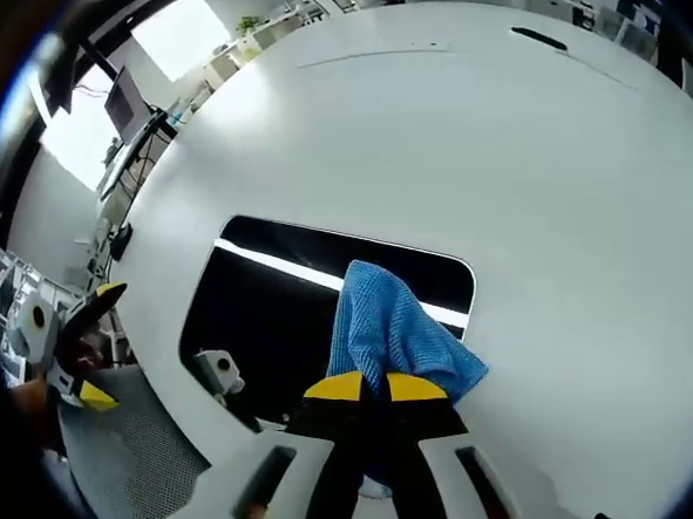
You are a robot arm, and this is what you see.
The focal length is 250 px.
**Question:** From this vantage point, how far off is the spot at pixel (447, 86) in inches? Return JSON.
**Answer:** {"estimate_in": 8.5}

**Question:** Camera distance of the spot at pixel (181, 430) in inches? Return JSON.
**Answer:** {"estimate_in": 6.6}

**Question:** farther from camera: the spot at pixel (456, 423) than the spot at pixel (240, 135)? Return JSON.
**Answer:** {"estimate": false}

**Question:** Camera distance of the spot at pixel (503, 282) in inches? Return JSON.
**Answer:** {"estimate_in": 4.9}

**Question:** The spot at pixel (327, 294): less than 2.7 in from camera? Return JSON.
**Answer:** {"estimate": false}

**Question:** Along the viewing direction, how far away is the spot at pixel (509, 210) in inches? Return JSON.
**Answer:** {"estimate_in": 5.5}

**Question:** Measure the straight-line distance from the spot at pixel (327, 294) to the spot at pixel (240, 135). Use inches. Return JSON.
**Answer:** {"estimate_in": 12.4}

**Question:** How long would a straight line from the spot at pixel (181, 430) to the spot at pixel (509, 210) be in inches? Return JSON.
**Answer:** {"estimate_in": 14.2}

